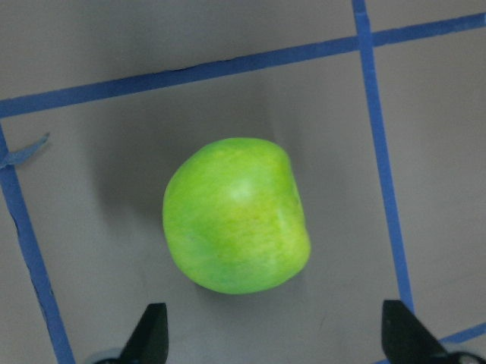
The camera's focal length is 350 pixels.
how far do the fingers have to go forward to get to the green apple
That'd be 0.024 m.

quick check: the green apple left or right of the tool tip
Left.

